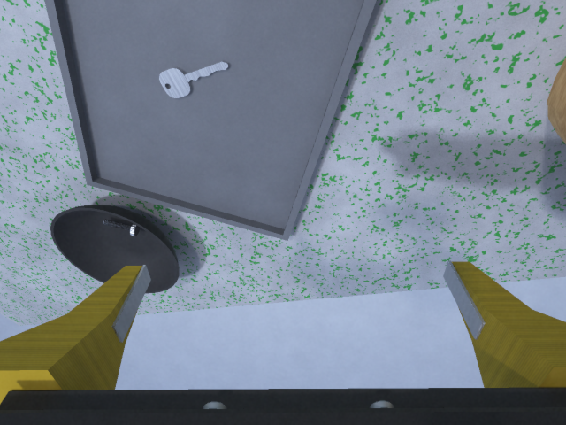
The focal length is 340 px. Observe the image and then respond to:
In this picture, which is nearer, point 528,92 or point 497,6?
point 497,6

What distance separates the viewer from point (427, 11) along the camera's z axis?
198 mm

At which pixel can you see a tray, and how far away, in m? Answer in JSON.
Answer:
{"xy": [226, 116], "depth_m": 0.263}

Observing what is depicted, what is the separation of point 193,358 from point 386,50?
235.8 cm

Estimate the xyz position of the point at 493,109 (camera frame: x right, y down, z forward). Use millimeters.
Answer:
(142, -69, 230)

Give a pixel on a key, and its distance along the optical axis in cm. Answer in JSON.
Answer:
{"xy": [184, 79], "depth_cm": 24.5}

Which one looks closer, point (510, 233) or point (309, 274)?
point (510, 233)

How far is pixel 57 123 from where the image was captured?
299mm

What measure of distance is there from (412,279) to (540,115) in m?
0.194

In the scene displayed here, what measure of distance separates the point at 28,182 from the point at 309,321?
1505 millimetres

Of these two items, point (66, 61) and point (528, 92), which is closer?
point (528, 92)

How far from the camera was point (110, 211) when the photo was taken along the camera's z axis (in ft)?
1.037

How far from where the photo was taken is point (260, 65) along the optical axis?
0.233 meters

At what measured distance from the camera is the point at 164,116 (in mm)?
273

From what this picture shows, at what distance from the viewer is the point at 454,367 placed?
5.801 ft

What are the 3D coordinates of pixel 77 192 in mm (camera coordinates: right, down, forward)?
(-210, -20, 355)

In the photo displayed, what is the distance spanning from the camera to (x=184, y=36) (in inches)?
8.99

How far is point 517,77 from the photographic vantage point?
214mm

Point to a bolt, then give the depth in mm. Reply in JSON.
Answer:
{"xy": [125, 226], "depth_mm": 360}

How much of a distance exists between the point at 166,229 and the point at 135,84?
16.2 cm
